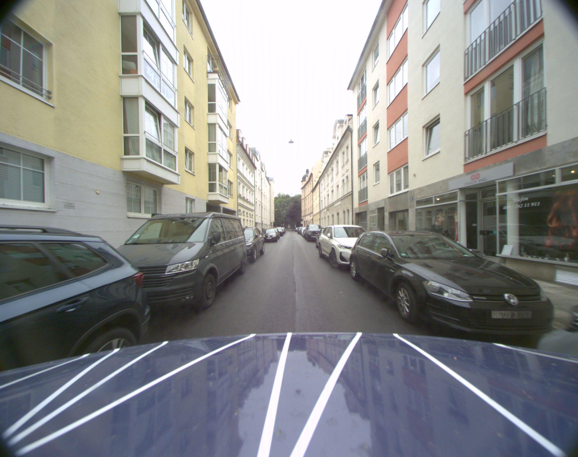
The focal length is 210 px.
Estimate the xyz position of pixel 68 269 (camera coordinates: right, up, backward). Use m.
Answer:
(-1.91, -0.35, -1.79)

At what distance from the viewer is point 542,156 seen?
188 inches

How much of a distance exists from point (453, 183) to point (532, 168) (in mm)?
2390

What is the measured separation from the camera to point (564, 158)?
441 centimetres

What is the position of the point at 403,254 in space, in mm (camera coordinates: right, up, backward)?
(3127, -703, -5631)

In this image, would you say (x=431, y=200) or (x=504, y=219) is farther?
(x=431, y=200)

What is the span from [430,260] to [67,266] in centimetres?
597

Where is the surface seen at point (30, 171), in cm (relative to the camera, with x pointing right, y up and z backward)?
(-584, 129, -470)

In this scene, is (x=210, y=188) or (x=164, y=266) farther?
(x=210, y=188)

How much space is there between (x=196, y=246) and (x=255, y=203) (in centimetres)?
2837

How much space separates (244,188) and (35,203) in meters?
20.8

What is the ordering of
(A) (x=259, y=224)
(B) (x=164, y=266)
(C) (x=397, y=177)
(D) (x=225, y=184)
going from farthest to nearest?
(A) (x=259, y=224), (D) (x=225, y=184), (C) (x=397, y=177), (B) (x=164, y=266)

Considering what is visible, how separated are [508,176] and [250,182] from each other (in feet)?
87.0

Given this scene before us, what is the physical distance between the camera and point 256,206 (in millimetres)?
33369

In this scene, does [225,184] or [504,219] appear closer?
[504,219]

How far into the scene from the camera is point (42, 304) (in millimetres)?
1523

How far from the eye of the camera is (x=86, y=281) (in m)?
1.85

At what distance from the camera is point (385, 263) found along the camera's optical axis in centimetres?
393

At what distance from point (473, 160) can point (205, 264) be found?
8.64 meters

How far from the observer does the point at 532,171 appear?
16.4ft

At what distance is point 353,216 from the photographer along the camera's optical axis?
19569mm

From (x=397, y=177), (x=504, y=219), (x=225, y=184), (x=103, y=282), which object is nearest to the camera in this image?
(x=103, y=282)

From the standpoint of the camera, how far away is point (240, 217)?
22.5 meters
